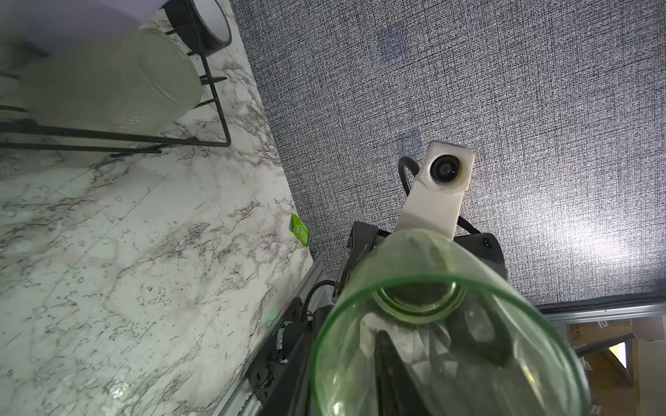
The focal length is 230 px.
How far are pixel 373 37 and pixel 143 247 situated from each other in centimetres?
61.3

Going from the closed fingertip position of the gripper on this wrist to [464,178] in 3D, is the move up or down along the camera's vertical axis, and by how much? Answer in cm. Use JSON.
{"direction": "up", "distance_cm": 7.3}

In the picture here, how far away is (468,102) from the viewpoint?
561 millimetres

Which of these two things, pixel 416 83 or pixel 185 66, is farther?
pixel 416 83

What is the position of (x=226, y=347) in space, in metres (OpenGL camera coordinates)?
(-0.167, -0.185, -0.340)

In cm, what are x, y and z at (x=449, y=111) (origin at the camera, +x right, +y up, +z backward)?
(26.9, 23.4, -57.4)

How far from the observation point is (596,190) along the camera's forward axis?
1.814 ft

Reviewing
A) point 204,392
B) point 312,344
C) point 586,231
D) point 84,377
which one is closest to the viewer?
point 312,344

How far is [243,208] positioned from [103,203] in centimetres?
21.0

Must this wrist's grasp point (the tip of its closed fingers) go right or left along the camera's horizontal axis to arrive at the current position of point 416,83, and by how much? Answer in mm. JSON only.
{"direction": "right", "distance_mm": 189}

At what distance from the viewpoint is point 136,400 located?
230mm

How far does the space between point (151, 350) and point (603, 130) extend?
2.944 ft

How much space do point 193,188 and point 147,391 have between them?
0.231m

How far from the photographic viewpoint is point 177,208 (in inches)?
12.32

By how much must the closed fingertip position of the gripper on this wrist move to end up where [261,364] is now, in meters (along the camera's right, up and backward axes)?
(-0.131, -0.186, -0.291)

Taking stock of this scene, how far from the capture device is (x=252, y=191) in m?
0.474

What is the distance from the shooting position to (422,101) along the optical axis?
58.0 centimetres

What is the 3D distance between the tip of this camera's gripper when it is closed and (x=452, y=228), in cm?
11.5

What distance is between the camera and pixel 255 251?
445 mm

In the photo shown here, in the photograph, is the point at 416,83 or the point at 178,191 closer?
the point at 178,191

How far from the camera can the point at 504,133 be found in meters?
0.562

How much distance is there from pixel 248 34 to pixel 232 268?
571 millimetres

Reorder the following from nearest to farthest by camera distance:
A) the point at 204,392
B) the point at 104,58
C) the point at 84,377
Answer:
the point at 104,58
the point at 84,377
the point at 204,392

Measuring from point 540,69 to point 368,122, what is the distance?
391 millimetres

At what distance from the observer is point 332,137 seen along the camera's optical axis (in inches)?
25.22

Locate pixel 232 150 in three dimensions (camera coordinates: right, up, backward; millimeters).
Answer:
(-204, 110, -440)

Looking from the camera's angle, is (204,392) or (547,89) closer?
(204,392)
